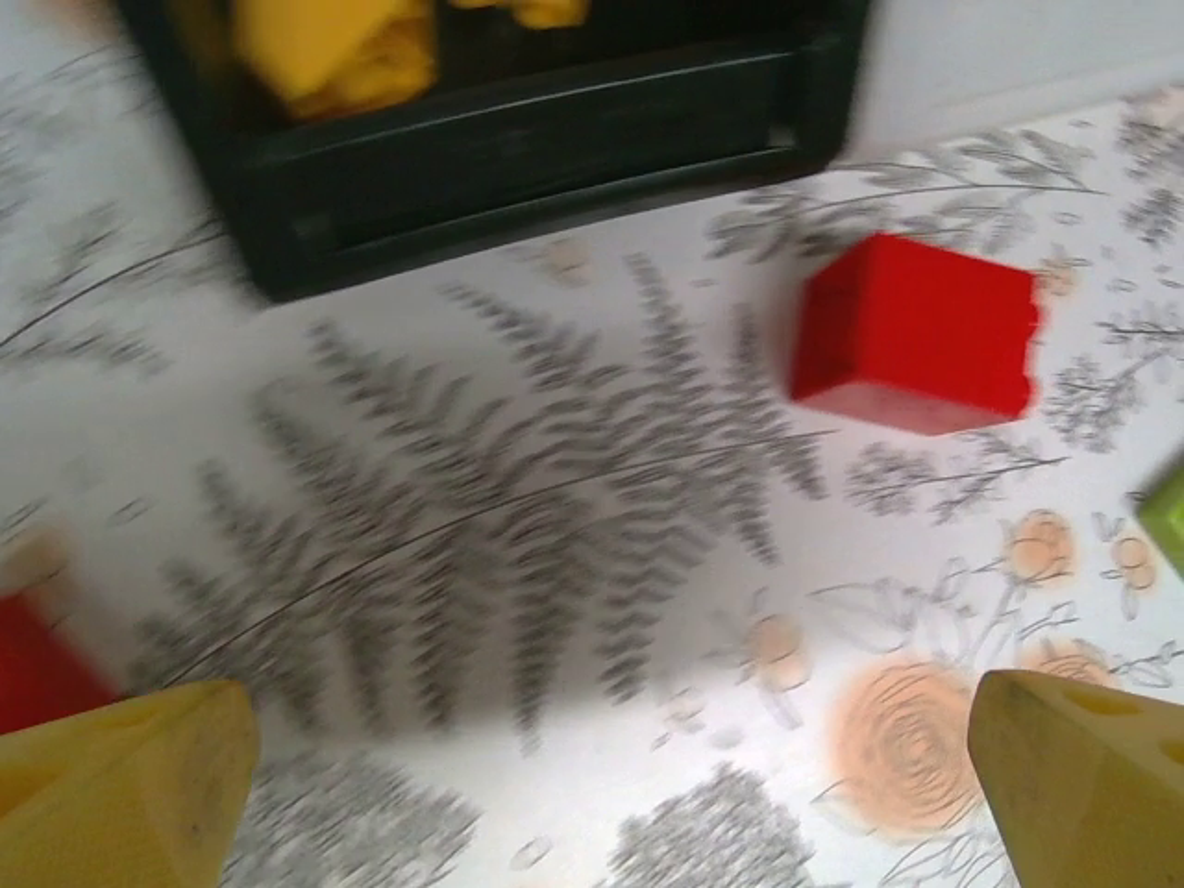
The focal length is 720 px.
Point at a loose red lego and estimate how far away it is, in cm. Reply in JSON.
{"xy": [914, 333], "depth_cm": 14.3}
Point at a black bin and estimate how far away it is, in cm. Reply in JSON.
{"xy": [500, 148], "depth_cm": 12.6}
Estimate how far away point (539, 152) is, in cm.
12.8
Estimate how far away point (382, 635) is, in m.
0.151
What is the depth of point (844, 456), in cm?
17.1
